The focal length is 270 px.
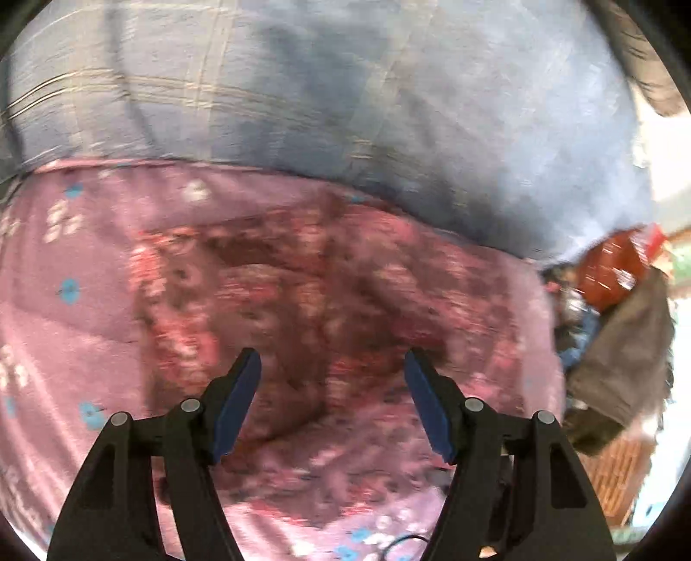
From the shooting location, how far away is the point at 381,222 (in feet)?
0.879

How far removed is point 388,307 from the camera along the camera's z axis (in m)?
0.246

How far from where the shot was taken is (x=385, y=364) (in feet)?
0.744

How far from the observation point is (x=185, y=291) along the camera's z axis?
17.6cm

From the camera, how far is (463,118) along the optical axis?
0.201m

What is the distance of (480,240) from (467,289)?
0.103m

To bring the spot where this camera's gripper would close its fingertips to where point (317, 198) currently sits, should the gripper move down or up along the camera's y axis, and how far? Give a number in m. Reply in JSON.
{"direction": "up", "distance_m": 0.116}

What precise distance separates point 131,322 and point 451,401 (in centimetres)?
20.2

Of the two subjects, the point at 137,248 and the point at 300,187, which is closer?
the point at 137,248

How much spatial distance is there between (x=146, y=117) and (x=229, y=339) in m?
0.228

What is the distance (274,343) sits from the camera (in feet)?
0.636

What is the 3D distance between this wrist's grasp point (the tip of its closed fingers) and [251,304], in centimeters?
9.3

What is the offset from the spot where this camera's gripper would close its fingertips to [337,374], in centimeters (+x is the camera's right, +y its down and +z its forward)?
(0.2, 3.9, 7.7)

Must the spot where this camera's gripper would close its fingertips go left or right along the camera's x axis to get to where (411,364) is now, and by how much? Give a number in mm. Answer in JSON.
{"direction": "right", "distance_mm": 32}

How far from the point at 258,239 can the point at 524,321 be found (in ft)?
1.356

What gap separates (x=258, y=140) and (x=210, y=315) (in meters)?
0.164

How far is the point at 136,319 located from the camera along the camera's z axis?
152mm

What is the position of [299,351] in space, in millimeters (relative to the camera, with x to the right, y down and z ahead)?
(-28, 52, 200)

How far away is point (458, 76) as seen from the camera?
16.4cm

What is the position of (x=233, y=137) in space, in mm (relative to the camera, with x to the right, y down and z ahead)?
(-96, -140, 208)

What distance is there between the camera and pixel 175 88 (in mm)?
152

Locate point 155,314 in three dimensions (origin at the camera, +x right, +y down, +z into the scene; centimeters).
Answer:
(-13.2, 2.2, 16.0)

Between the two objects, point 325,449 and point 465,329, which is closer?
point 325,449

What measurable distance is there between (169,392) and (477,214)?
0.388 m
